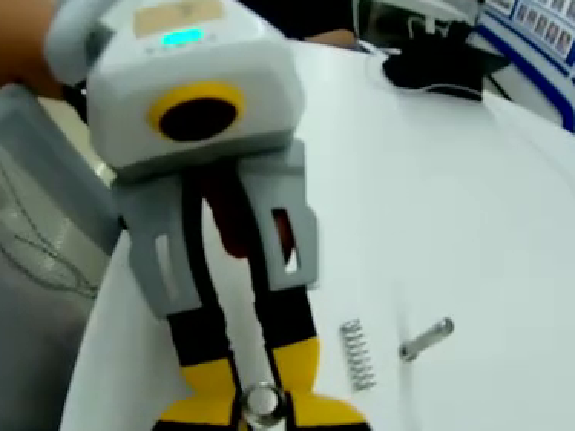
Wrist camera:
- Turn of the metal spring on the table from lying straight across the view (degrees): 80 deg
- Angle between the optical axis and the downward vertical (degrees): 40 deg
